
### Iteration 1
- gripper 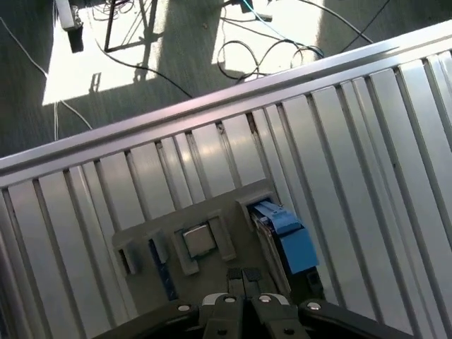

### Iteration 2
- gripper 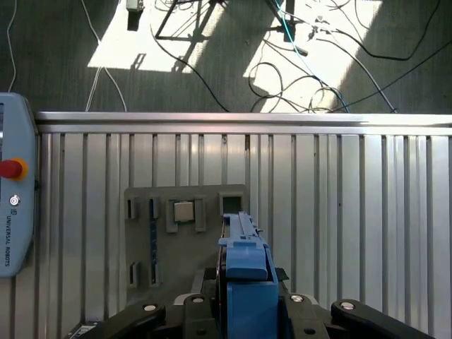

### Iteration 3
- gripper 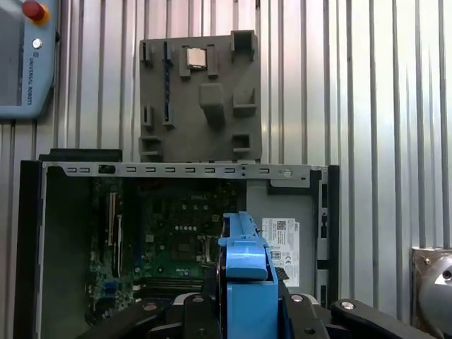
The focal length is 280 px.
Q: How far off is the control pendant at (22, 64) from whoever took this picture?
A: About 18.5 inches.
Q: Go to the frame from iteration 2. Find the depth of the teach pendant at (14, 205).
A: Approximately 17.3 inches.
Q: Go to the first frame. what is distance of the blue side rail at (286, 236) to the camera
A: The blue side rail at (286, 236) sits about 7.5 inches away.
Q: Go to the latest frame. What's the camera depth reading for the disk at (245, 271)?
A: 4.7 inches or so.
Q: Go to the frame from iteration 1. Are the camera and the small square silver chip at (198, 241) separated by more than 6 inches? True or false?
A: True.
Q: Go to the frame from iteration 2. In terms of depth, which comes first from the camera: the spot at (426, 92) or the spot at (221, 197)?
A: Closer: the spot at (221, 197)
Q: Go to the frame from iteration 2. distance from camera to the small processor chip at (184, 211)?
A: Estimated at 18.2 inches.
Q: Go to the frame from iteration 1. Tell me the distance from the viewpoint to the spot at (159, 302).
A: 13.2 inches.
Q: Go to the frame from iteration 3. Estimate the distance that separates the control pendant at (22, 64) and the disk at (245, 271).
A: It's about 21.4 inches.
